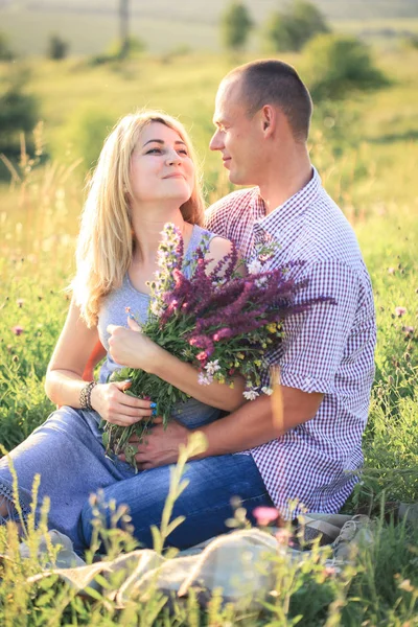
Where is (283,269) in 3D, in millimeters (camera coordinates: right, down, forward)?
(282, -168, 3084)

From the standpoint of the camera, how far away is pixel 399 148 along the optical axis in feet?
115

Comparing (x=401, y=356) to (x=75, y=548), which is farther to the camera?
(x=401, y=356)

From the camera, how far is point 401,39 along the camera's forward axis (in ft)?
226

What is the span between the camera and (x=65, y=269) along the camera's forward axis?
6.40 m

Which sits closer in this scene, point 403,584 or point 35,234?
point 403,584

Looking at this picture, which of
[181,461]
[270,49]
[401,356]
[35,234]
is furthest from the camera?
[270,49]

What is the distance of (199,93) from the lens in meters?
48.8

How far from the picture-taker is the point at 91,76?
233 ft

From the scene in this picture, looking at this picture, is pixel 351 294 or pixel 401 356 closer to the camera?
pixel 351 294

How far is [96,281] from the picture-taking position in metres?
3.62

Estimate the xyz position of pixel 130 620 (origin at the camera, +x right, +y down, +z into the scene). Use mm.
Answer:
(-215, 836, 2225)

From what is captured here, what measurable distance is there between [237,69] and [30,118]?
141ft

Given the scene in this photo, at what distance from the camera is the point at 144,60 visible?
75750mm

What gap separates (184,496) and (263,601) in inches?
35.3

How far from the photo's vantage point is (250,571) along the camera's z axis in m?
2.45

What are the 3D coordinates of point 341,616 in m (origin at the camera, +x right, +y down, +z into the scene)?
(0.40, 0.92, 2.48)

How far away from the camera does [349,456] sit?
3406 millimetres

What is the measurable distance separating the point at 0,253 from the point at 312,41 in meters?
51.3

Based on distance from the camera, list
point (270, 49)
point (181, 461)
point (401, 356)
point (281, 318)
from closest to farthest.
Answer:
point (181, 461) < point (281, 318) < point (401, 356) < point (270, 49)

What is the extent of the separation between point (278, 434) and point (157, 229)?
108 centimetres

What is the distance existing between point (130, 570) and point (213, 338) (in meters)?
0.83

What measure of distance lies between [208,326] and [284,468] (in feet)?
2.24
